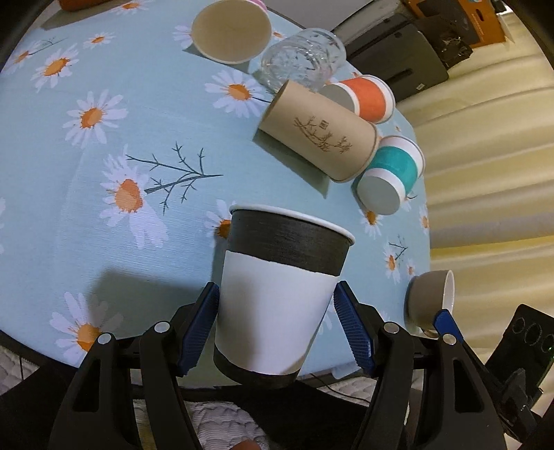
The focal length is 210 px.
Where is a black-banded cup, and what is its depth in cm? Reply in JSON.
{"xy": [277, 298], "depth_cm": 9.1}
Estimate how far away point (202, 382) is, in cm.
12.0
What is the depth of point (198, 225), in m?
0.138
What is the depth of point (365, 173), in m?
0.213
